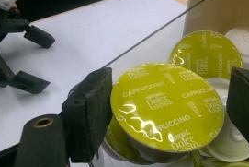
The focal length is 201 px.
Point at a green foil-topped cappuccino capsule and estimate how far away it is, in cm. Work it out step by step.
Position in the image: (166, 106)
Endpoints: (115, 83), (218, 132)
Span in the image = sqrt((218 - 115)**2 + (132 - 83)**2) = 114 px
Physical span ~ 4.8 cm
Distance from the camera = focal length * physical span / span in the image = 201 * 4.8 / 114 = 8.5 cm
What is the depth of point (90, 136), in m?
0.07
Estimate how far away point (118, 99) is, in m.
0.08
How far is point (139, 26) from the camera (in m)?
0.40
